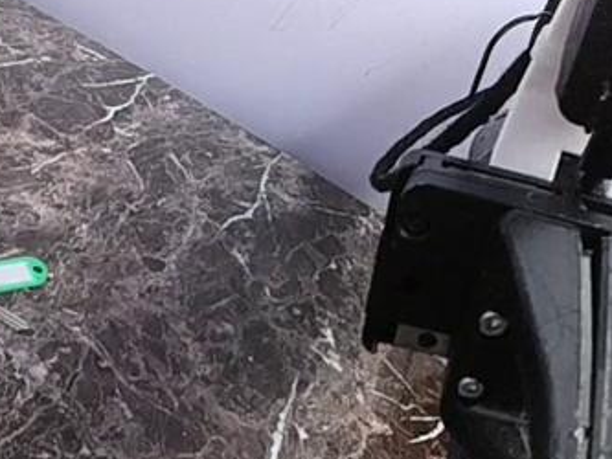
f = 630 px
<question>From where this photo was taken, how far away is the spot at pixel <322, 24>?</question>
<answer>Its depth is about 70 centimeters.</answer>
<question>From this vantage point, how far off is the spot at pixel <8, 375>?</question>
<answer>29 centimeters from the camera.</answer>
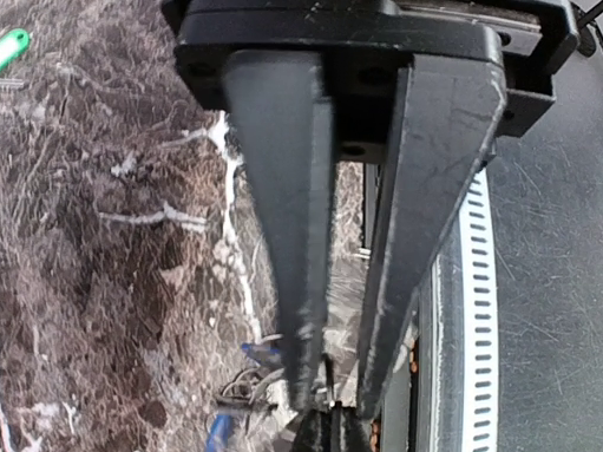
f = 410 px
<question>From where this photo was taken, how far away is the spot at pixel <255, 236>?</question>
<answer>Its depth is about 26 centimeters.</answer>
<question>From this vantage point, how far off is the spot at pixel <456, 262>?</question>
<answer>30 centimeters from the camera.</answer>
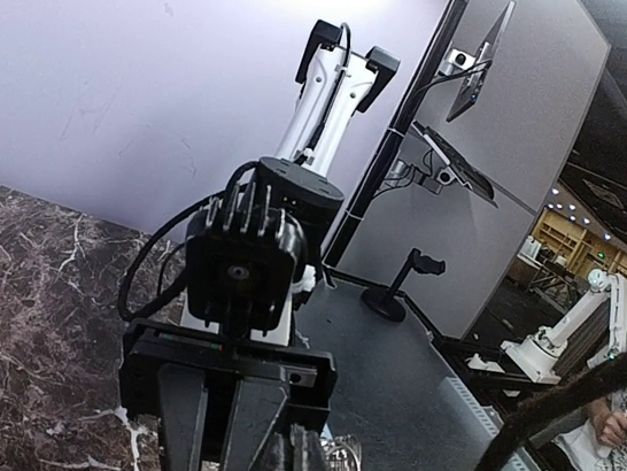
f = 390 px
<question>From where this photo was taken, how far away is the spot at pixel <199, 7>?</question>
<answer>Its depth is about 60 centimeters.</answer>
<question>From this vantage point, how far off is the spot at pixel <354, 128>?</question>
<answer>79 centimeters from the camera.</answer>
